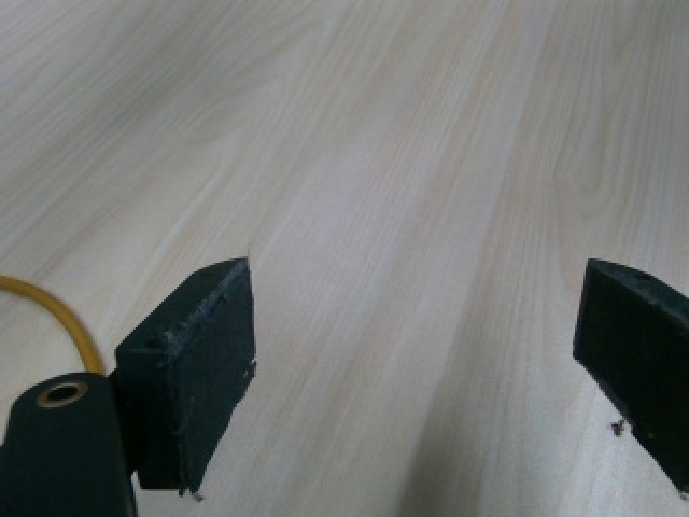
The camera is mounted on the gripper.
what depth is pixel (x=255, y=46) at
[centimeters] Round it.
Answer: around 27 cm
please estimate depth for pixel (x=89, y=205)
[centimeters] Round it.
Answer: around 21 cm
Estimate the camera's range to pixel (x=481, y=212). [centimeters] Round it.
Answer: around 19 cm
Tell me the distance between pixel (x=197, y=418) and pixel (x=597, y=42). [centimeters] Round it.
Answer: around 28 cm
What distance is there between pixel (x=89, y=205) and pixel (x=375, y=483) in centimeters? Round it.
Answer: around 17 cm
